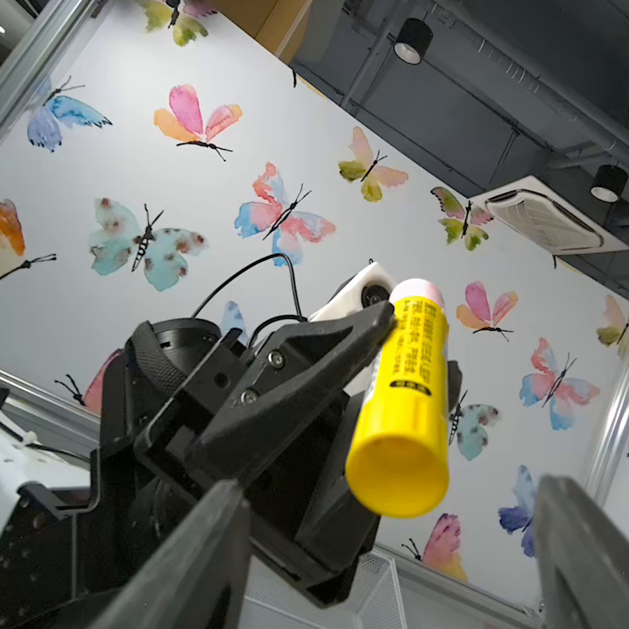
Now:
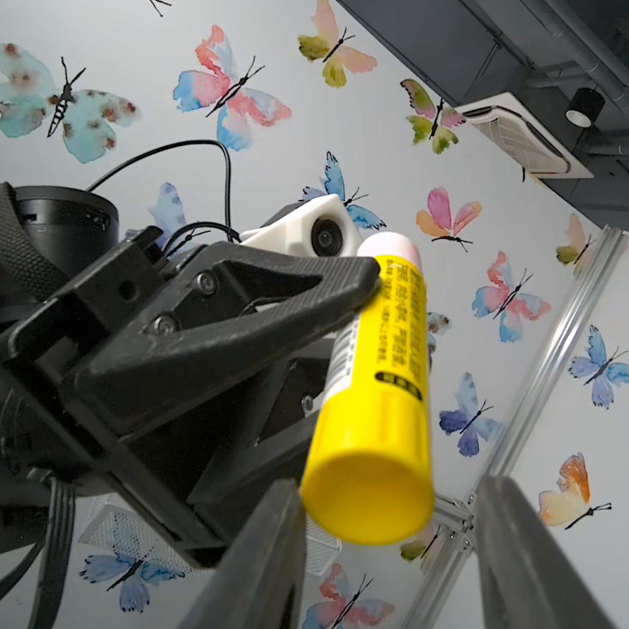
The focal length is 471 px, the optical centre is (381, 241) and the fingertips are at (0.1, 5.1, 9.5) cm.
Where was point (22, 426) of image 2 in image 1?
[169, 511]
